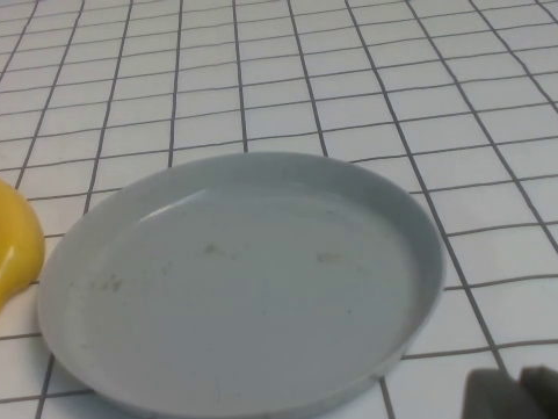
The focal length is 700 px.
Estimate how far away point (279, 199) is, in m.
0.390
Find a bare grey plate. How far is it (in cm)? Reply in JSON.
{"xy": [240, 290], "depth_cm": 34.0}
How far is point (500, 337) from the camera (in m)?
0.303
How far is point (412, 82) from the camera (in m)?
0.480
